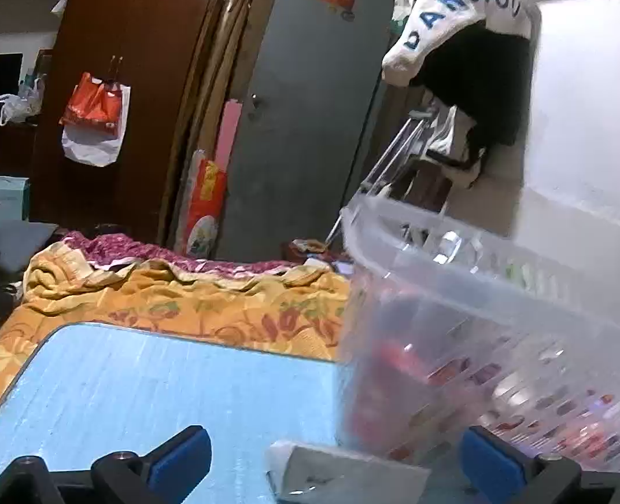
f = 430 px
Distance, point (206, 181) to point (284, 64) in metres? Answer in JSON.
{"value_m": 0.84}
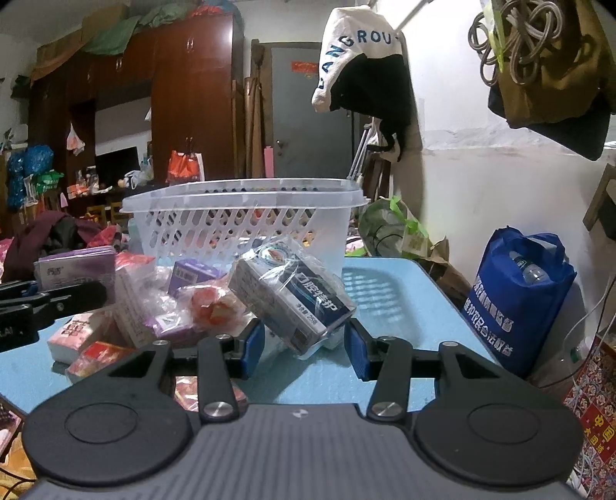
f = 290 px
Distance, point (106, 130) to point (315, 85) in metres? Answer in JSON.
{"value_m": 2.42}
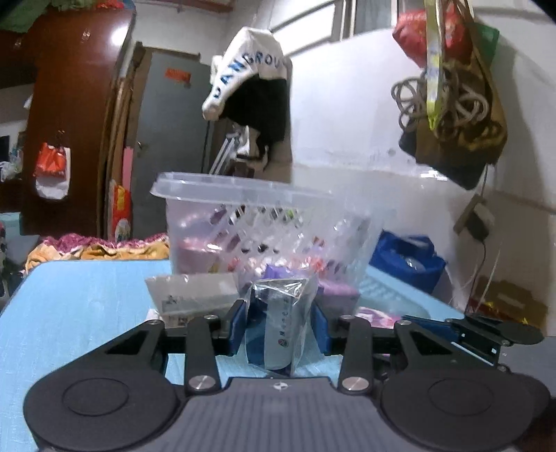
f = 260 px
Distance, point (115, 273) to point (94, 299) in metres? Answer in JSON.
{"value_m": 0.07}
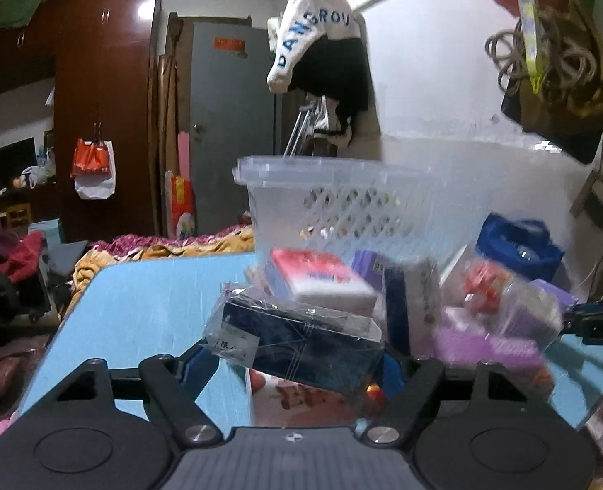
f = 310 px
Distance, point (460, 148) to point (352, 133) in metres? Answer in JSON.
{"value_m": 0.69}
